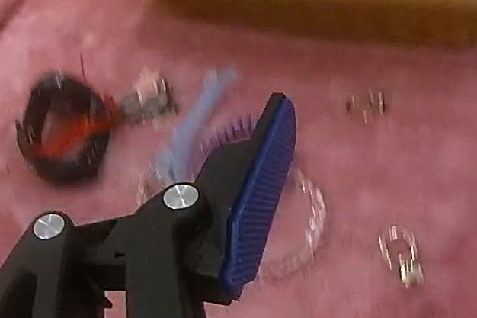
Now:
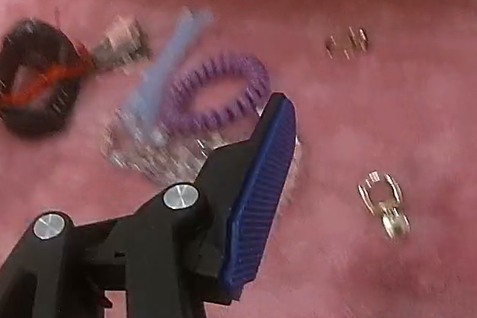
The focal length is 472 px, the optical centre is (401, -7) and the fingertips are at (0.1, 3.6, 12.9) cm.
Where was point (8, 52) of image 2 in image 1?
[37, 101]
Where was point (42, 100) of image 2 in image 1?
[75, 152]
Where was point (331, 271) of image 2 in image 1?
out of view
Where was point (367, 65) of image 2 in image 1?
[385, 128]
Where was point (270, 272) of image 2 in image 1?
[299, 317]
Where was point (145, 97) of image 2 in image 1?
[176, 153]
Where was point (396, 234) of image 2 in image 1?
[411, 284]
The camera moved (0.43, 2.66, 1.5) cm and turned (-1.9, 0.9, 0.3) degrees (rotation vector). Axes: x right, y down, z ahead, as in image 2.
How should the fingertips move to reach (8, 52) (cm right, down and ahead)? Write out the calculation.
In image 1: (37, 101)
Lens distortion: too large to triangulate
Depth ≈ 20.7 cm
Right of the camera ≈ -23.5 cm
Down from the camera ≈ 3.5 cm
Offset = (right, down, depth) - fingertips = (-23.5, 3.5, 20.7) - (0.1, 3.6, 12.9) = (-23.6, -0.1, 7.8) cm
Would the fingertips close on that exact spot? no
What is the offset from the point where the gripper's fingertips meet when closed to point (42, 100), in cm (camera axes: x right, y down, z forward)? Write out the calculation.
In image 1: (75, 152)
Lens distortion: too large to triangulate
Depth ≈ 19.0 cm
Right of the camera ≈ -18.9 cm
Down from the camera ≈ 5.6 cm
Offset = (right, down, depth) - fingertips = (-18.9, 5.6, 19.0) - (0.1, 3.6, 12.9) = (-19.0, 2.0, 6.1) cm
Would the fingertips close on that exact spot? no
